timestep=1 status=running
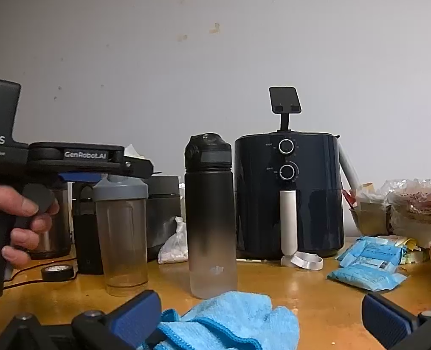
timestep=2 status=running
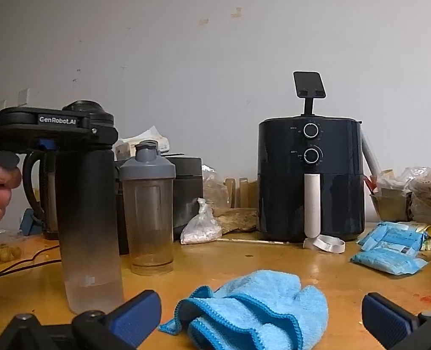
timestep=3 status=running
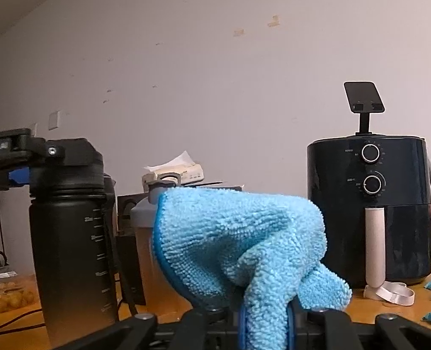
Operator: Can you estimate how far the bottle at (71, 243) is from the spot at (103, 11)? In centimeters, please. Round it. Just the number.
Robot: 161
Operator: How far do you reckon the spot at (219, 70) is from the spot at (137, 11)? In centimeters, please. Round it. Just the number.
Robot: 60
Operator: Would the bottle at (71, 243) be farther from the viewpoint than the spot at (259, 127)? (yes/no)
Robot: No
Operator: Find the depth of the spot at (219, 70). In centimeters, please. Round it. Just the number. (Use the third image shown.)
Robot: 115
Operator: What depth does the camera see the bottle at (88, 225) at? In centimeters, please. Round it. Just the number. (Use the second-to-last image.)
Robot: 32
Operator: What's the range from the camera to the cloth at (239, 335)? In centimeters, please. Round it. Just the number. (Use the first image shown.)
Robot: 22
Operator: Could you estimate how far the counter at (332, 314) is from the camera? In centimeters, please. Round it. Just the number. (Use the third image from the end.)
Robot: 34
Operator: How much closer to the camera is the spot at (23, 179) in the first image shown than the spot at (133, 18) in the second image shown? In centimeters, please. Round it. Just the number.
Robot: 106
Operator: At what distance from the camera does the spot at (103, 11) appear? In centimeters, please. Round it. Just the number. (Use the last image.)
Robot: 145
